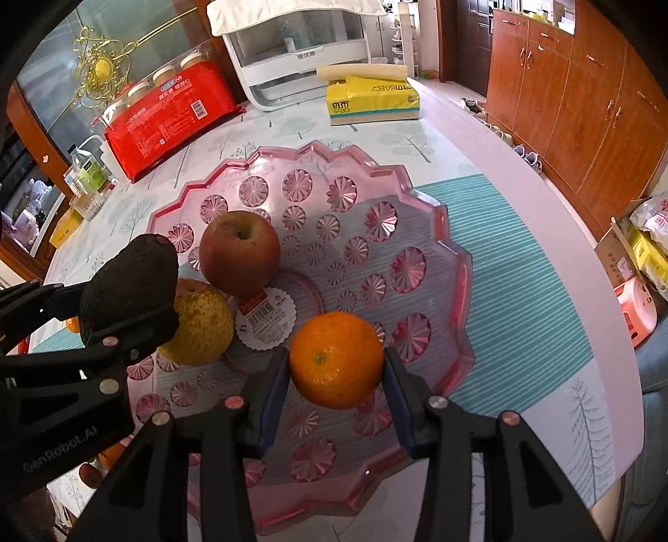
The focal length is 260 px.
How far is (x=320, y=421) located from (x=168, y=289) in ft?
0.376

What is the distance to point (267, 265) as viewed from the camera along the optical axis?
0.181 meters

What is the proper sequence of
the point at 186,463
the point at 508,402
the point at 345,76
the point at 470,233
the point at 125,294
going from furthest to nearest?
the point at 345,76 → the point at 470,233 → the point at 508,402 → the point at 125,294 → the point at 186,463

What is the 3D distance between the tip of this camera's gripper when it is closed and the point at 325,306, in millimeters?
70

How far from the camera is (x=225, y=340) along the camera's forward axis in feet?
0.544

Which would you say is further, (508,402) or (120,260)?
(508,402)

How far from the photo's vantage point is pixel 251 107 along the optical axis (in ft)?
1.481

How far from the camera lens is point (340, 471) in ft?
0.314

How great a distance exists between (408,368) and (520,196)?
0.802ft

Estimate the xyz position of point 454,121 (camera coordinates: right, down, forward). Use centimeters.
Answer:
(18.6, -25.7, 30.2)

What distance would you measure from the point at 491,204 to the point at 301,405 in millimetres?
255

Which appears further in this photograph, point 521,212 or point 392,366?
point 521,212

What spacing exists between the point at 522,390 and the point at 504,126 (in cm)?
210.4

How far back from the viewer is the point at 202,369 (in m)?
0.178

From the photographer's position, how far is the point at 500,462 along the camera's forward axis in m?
0.050

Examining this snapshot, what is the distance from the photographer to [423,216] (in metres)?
0.145

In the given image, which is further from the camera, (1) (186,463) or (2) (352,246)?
(2) (352,246)

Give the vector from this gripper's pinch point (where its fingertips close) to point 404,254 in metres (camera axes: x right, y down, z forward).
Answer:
(0.043, -0.057, 0.028)

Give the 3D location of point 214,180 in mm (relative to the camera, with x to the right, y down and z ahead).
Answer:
(-115, -102, 210)

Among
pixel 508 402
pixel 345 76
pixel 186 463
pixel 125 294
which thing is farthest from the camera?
pixel 345 76

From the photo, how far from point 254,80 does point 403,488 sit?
22.73 inches

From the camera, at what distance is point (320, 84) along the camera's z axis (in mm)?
382

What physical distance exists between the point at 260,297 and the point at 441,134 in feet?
1.039

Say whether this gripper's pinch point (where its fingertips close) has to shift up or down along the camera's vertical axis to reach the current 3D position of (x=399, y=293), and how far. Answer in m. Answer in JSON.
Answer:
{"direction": "up", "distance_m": 0.033}

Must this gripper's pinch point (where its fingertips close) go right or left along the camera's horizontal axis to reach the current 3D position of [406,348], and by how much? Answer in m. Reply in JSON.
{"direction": "right", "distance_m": 0.038}

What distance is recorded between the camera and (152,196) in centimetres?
35.3

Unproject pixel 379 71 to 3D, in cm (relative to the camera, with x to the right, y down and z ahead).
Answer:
(6.6, -31.8, 27.1)
